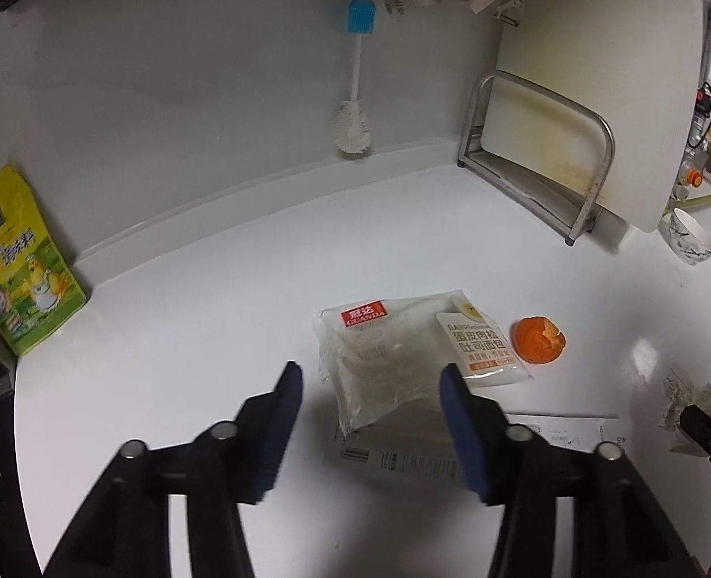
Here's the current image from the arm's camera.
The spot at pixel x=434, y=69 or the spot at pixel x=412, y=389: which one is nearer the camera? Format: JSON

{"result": "spot at pixel x=412, y=389"}

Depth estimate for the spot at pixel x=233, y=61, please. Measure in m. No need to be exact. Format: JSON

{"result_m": 0.23}

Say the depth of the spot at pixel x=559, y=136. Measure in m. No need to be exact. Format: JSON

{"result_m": 0.31}

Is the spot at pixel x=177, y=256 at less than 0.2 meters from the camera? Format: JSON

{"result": false}

